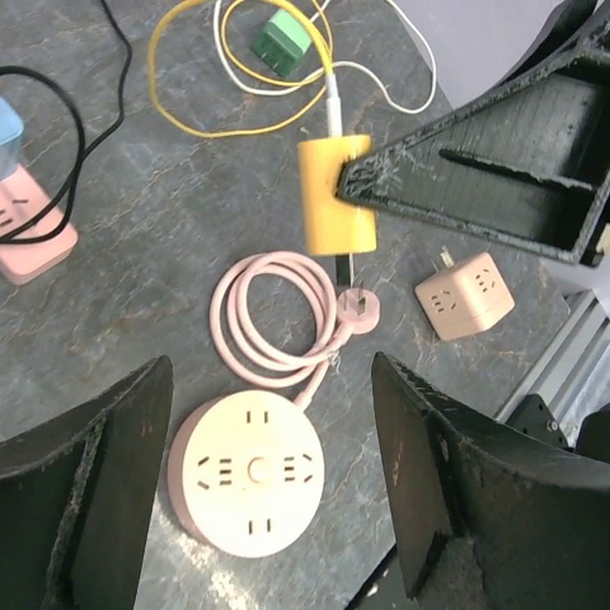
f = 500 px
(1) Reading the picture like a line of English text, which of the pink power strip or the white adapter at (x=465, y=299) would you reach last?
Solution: The white adapter.
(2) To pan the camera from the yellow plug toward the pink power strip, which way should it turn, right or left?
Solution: Left.
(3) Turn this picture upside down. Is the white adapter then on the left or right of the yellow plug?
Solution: Left.
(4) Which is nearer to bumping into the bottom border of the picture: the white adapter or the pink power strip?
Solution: The white adapter.
